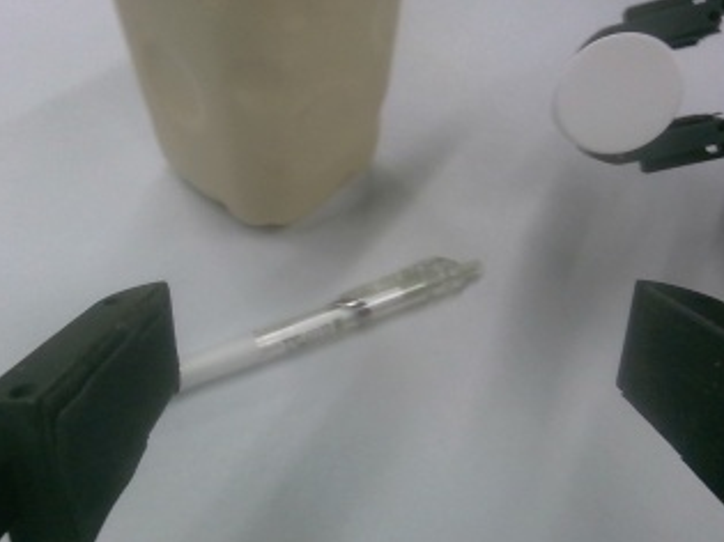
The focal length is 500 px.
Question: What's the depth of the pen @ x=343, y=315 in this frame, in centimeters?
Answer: 18.6 cm from the camera.

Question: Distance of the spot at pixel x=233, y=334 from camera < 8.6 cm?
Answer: no

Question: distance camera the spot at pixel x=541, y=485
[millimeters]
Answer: The depth is 166 mm.

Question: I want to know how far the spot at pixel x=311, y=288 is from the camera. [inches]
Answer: About 8.0 in.

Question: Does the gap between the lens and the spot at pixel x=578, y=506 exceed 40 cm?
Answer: no

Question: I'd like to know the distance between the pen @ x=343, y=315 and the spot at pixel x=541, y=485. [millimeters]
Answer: My estimate is 88 mm.

